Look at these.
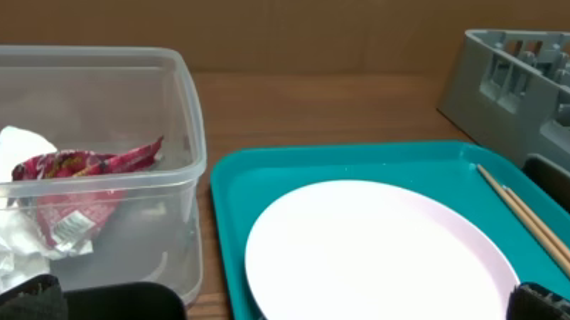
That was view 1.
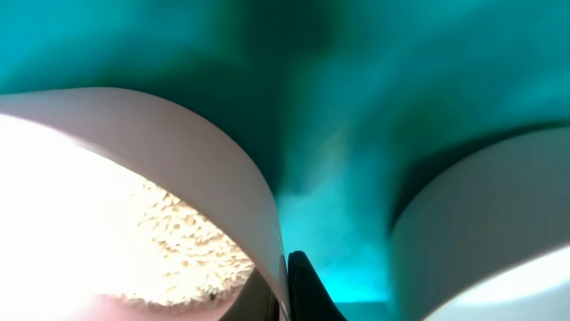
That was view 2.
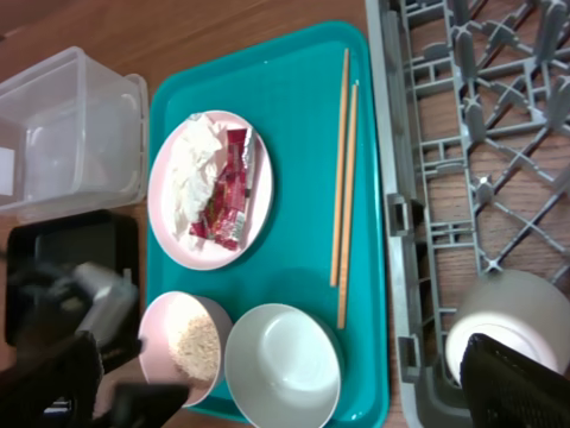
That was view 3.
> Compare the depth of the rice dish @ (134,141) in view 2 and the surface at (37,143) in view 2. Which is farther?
The farther one is the surface at (37,143) in view 2.
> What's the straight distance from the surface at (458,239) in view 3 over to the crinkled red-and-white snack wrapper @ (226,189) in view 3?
It comes to 236 mm.
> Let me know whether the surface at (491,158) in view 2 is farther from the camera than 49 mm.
yes
